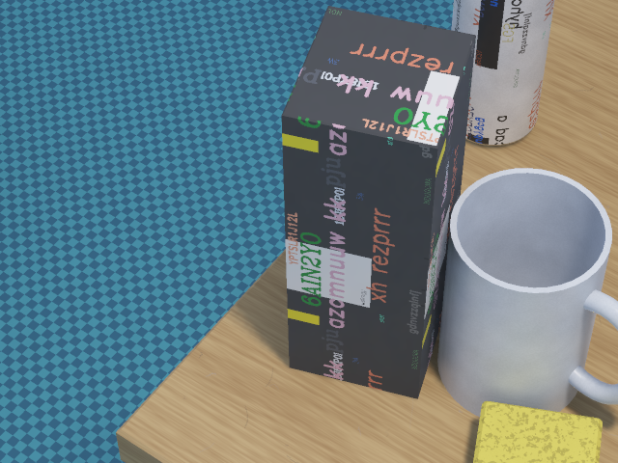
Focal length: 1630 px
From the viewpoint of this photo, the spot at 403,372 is 804 millimetres away.
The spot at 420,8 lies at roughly 2023 millimetres from the camera.
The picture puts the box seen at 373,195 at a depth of 707 millimetres.
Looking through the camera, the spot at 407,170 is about 688 millimetres away.
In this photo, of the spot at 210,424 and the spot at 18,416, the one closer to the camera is the spot at 210,424.
